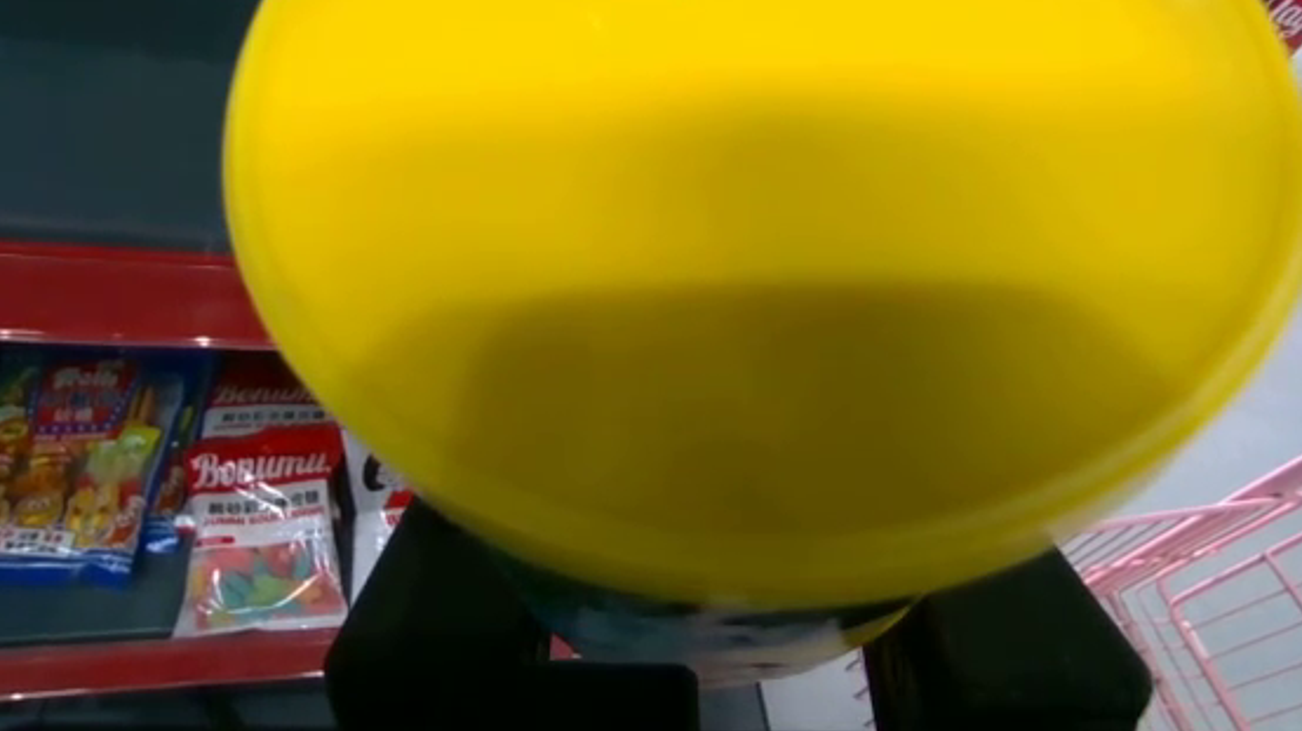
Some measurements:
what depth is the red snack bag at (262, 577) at 0.623m.
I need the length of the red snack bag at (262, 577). 0.162m.
